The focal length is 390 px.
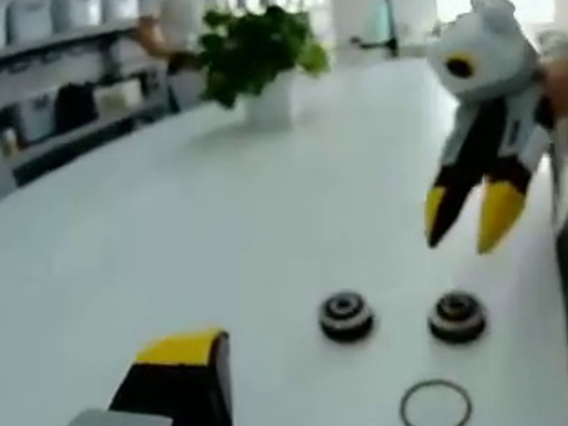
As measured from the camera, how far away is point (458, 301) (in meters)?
0.254

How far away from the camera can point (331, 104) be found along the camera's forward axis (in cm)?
104.4

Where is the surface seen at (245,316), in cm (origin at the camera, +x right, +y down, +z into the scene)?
(-3.7, 9.0, 33.2)

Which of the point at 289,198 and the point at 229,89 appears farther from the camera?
the point at 229,89

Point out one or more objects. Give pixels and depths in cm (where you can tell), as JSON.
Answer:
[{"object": "potted plant", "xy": [258, 53], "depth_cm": 82.0}, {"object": "ring", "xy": [438, 408]}]

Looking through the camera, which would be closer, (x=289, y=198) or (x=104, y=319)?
(x=104, y=319)

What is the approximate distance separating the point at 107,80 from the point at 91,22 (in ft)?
2.568

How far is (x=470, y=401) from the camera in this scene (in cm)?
20.0

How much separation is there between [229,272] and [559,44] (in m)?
1.019

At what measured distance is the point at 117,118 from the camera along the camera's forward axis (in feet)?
7.496

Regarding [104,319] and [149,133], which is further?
[149,133]

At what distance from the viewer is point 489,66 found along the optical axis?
9.24 inches

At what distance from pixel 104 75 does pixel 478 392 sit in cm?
309.4

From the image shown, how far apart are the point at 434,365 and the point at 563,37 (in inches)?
42.60

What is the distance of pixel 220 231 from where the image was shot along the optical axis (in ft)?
1.597

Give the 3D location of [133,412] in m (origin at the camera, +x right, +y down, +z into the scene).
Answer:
(-0.038, 0.046, 0.076)

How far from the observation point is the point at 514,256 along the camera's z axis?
0.307m

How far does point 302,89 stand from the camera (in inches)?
53.90
